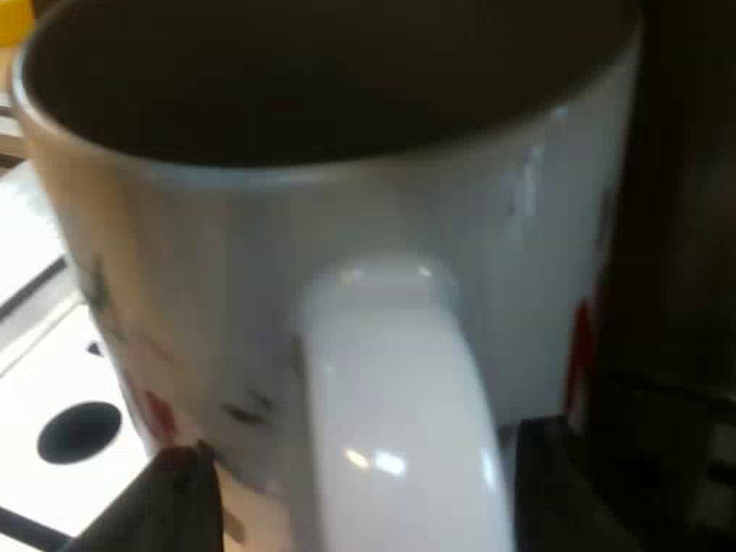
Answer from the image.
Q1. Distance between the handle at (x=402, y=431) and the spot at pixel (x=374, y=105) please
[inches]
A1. 4.2 in

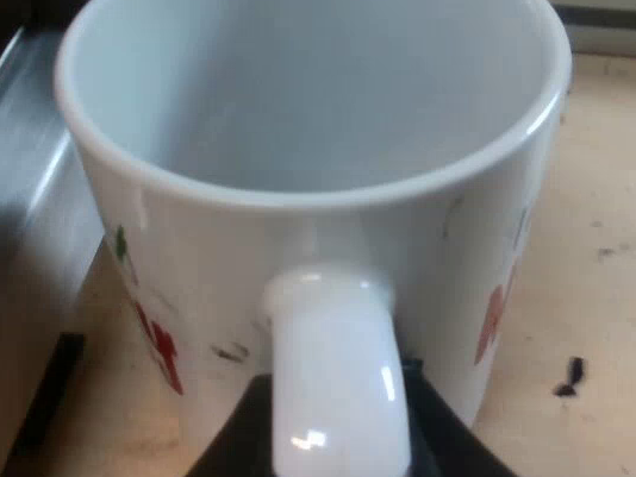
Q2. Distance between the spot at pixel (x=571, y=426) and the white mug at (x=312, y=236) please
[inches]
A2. 4.8 in

